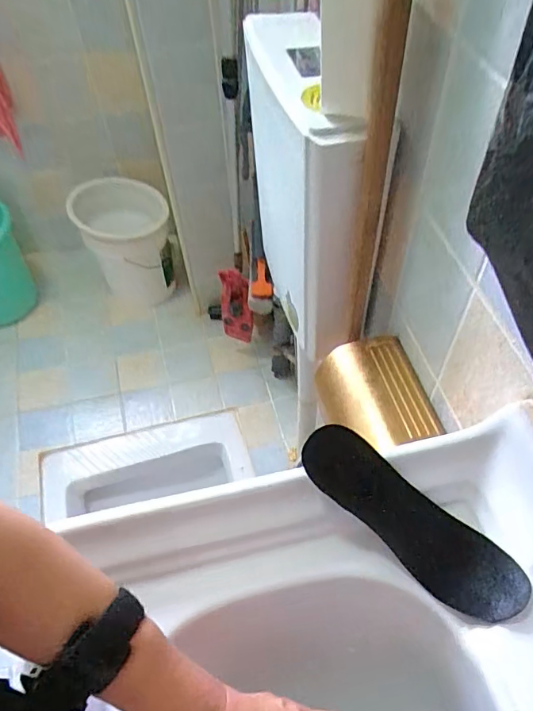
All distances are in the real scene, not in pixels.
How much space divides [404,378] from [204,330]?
3.661ft

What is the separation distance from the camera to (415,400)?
649mm

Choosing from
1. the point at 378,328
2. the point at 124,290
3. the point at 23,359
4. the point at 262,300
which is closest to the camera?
the point at 378,328

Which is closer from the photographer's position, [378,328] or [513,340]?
[513,340]

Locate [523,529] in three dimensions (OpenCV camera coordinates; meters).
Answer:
(0.232, 0.157, 0.390)

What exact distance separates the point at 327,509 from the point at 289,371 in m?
1.097

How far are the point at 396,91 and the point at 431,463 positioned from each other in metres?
0.424

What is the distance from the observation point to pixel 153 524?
0.414 metres

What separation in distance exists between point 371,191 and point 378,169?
1.00 inches

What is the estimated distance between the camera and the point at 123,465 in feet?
4.658

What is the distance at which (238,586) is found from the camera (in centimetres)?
40.5

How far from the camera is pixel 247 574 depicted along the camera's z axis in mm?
410

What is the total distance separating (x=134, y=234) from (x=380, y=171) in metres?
1.069

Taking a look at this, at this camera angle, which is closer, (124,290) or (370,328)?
(370,328)

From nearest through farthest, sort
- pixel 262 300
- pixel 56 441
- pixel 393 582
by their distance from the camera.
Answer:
pixel 393 582 < pixel 262 300 < pixel 56 441

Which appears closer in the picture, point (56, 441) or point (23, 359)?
point (56, 441)

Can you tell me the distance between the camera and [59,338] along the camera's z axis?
1738mm

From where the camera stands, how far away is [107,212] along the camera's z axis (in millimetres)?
1599

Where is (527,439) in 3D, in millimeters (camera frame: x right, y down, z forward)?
(236, 77, 409)

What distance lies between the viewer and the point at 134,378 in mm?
1632

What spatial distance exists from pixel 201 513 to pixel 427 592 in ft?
0.705

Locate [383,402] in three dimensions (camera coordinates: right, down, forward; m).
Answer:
(0.162, 0.071, 0.650)

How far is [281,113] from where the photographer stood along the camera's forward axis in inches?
35.71
